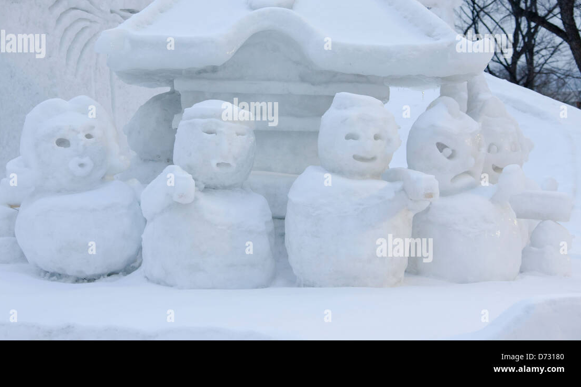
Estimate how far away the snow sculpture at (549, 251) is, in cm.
269.1
